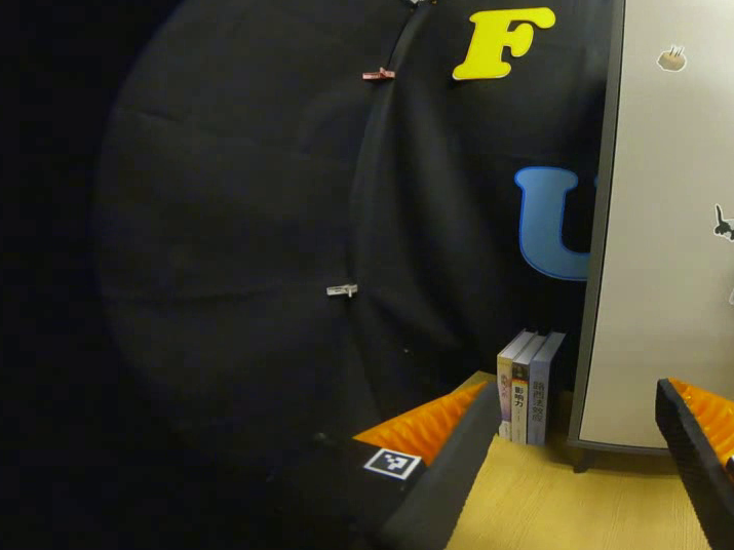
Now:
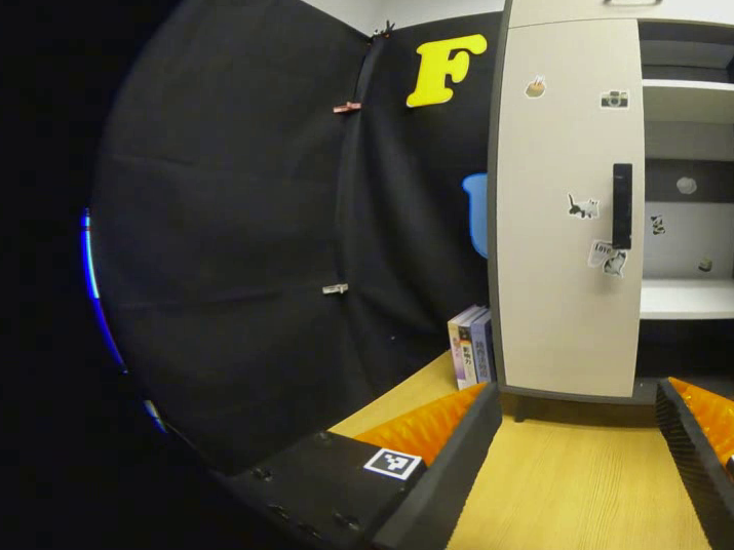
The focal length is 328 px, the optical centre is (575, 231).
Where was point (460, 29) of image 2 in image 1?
[523, 0]
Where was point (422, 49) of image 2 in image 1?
[476, 18]
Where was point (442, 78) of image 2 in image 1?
[500, 50]
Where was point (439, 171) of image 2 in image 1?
[487, 159]
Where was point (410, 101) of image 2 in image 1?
[457, 73]
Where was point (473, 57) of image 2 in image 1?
[539, 31]
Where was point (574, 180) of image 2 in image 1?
[724, 185]
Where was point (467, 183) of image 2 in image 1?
[521, 176]
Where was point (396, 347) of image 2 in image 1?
[411, 365]
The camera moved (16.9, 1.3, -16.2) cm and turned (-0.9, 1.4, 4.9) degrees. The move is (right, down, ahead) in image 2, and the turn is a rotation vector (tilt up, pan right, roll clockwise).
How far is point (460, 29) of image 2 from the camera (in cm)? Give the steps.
Same point in image 1: (523, 0)
Lens distortion: too large to triangulate
Depth ≈ 93.1 cm
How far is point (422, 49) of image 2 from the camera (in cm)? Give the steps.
Same point in image 1: (476, 18)
Lens distortion: too large to triangulate
Depth ≈ 94.1 cm
